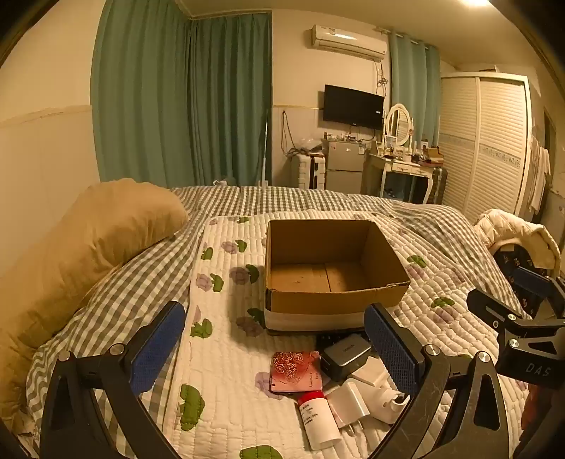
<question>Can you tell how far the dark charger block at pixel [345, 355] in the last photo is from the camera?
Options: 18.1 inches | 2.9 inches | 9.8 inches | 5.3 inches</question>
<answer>9.8 inches</answer>
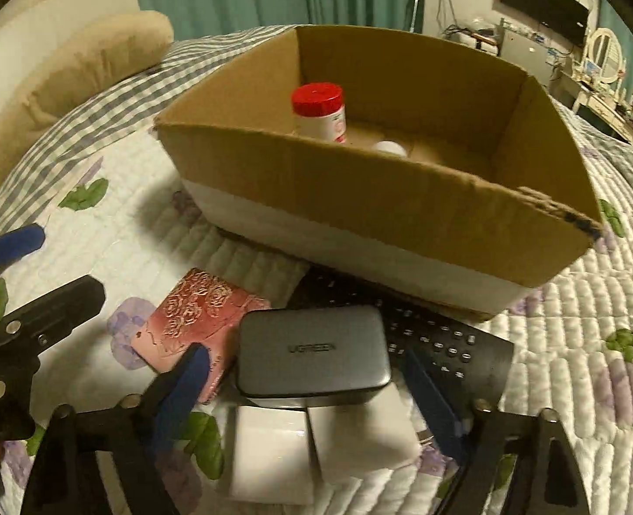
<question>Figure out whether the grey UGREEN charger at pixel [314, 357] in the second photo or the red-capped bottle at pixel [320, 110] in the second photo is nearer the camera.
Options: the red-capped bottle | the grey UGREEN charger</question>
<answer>the grey UGREEN charger</answer>
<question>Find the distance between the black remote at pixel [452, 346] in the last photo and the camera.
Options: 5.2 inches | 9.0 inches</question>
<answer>5.2 inches</answer>
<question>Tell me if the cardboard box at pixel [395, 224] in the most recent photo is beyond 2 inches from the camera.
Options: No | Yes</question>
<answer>Yes</answer>
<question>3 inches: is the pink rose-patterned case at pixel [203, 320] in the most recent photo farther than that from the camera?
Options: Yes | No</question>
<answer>Yes</answer>
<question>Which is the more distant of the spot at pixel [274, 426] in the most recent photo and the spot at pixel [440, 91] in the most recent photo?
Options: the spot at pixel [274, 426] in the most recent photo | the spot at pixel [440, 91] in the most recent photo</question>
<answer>the spot at pixel [440, 91] in the most recent photo</answer>
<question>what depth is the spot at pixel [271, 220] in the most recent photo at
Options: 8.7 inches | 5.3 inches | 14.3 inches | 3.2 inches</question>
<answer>5.3 inches</answer>
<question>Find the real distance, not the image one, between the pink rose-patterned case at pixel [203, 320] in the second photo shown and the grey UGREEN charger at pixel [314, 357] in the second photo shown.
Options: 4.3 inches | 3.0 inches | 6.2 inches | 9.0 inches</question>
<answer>3.0 inches</answer>
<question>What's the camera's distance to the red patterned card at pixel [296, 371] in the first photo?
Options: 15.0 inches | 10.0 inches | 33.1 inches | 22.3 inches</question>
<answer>10.0 inches</answer>
